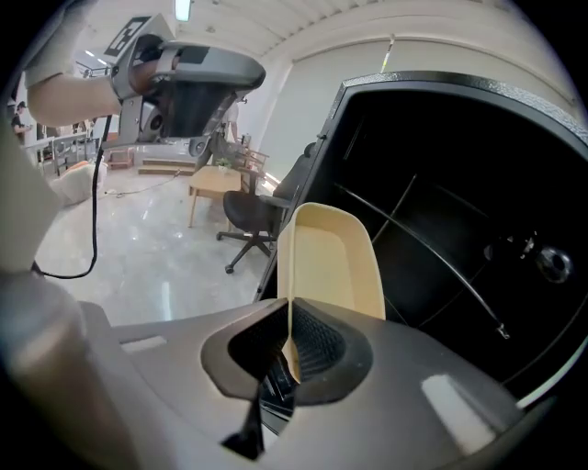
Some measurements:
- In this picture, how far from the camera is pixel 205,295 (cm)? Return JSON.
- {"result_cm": 74.7}
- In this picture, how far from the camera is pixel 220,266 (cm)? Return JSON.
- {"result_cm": 97.4}
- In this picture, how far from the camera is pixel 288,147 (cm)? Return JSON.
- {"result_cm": 172.7}
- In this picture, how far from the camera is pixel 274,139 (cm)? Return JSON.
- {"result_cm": 195.5}
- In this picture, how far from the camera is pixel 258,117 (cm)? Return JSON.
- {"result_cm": 198.5}
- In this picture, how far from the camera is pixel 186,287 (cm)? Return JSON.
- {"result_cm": 72.0}
